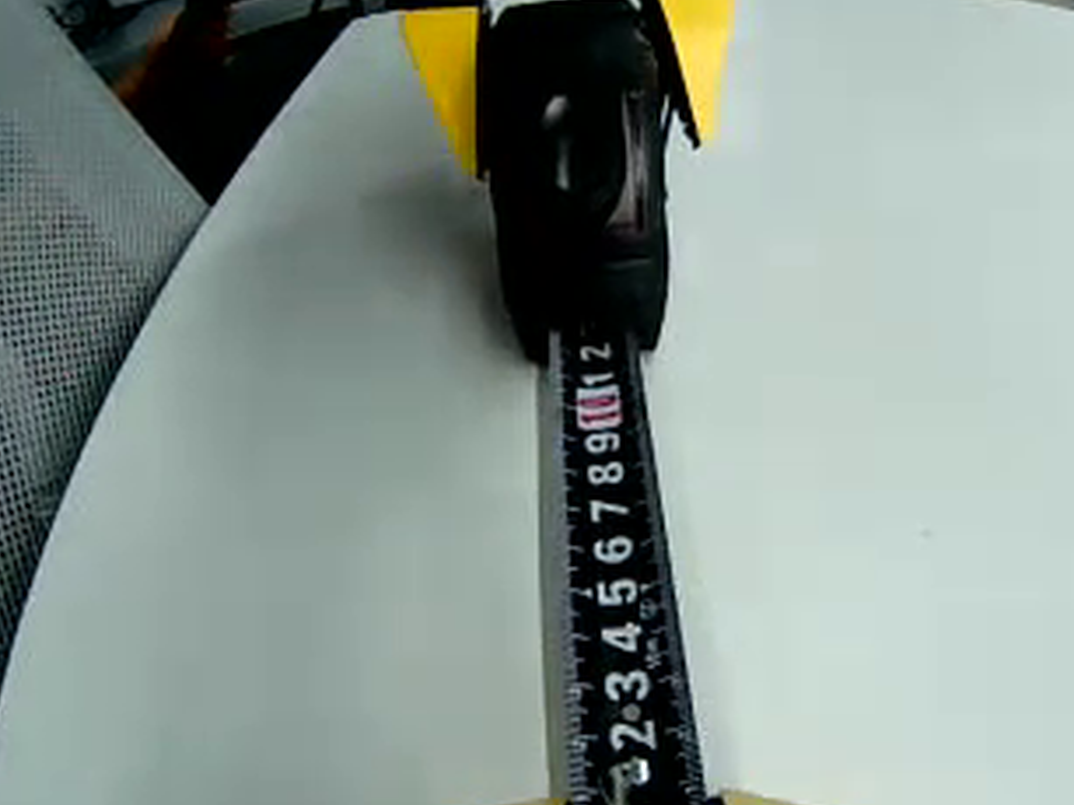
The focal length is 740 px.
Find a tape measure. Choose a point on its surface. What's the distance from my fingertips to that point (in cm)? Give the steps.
Where the fingertips would meet: pixel (645, 793), depth ≈ 12.5 cm
Tape measure: pixel (631, 715), depth ≈ 12.8 cm
Ahead = object depth - fingertip depth = 12.8 - 12.5 = 0.3 cm
Right of the fingertips ≈ -0.3 cm
Down from the fingertips ≈ -1.5 cm
Straight-line distance = √(ahead² + right² + down²) = √(0.3² + (-0.3)² + (-1.5)²) = 1.6 cm
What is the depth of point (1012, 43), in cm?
38.9
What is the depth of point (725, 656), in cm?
14.7
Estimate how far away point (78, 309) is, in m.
0.224
